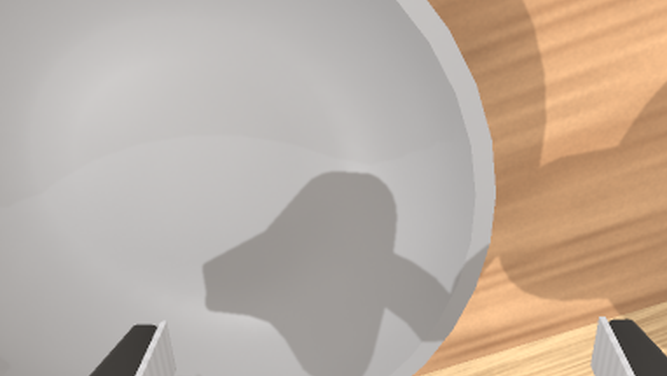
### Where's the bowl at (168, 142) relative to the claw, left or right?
Left.

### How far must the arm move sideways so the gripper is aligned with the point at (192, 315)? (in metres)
Left: 0.036 metres.

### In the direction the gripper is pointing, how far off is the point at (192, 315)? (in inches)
0.5 inches.

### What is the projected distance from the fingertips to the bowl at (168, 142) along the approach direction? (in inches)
0.6 inches.

